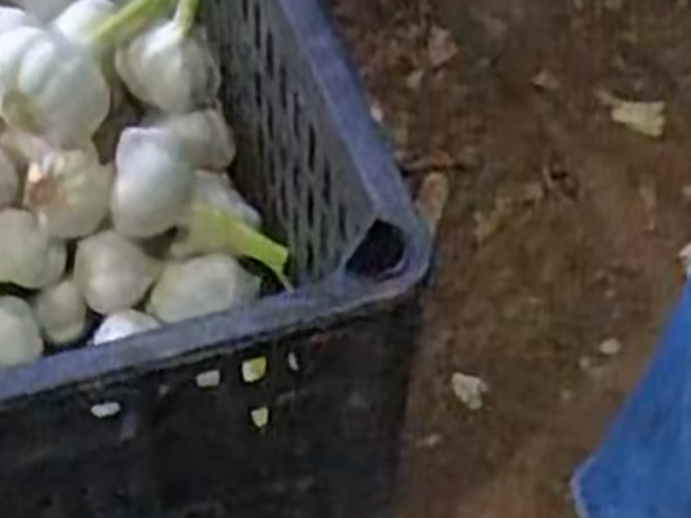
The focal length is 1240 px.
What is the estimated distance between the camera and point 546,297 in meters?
0.722

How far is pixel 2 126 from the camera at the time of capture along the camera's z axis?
1.981 feet

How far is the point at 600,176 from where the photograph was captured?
76.2cm

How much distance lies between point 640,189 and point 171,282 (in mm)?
312

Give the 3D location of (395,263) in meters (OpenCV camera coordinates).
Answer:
(0.016, 0.002, 0.414)

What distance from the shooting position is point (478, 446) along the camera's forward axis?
26.22 inches

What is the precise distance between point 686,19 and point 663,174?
0.427 feet

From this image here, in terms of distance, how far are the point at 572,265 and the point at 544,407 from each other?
0.315 ft

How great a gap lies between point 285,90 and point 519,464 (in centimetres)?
25.5

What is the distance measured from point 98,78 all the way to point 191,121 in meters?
0.059

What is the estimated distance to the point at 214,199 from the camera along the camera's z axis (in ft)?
2.006

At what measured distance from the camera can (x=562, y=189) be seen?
756mm

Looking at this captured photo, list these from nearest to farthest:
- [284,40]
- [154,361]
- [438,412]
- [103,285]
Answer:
1. [154,361]
2. [284,40]
3. [103,285]
4. [438,412]

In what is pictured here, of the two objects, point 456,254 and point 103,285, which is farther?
point 456,254

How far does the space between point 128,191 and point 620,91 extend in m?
0.350

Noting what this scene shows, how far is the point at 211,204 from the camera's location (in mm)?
608

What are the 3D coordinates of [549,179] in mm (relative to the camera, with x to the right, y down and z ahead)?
(122, -47, 757)

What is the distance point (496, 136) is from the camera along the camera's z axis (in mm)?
768

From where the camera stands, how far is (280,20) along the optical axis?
0.508 m

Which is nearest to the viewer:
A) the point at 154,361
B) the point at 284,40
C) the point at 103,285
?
the point at 154,361

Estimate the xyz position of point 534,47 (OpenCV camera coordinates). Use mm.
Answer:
(119, -132, 801)

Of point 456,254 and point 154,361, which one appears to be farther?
point 456,254
